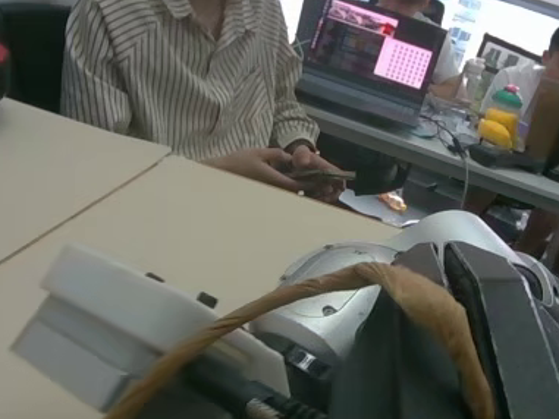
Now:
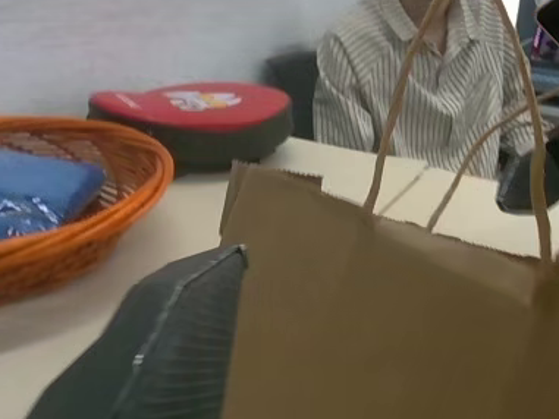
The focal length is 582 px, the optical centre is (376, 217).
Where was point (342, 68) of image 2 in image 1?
[97, 37]
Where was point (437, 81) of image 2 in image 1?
[208, 67]
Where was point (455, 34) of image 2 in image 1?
[231, 21]
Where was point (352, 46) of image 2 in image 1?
[113, 14]
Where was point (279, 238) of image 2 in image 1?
out of view
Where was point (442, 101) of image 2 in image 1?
[211, 89]
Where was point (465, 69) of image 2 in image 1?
[238, 59]
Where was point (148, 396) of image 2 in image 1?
on the gripper
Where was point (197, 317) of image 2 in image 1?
on the gripper
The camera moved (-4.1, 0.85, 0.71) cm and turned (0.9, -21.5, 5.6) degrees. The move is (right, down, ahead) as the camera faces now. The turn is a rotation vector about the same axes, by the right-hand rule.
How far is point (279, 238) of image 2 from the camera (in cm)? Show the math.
Match in image 1: out of view, so can't triangulate
Depth by eye ≈ 20.4 cm
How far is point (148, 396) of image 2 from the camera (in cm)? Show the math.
Match in image 1: it moves with the camera, so can't triangulate
Depth by eye ≈ 6.2 cm
